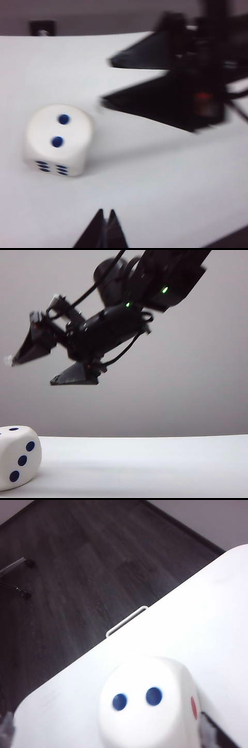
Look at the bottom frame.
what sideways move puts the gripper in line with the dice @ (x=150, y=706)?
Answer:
right 2.7 cm
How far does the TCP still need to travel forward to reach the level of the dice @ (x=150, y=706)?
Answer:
6.9 cm
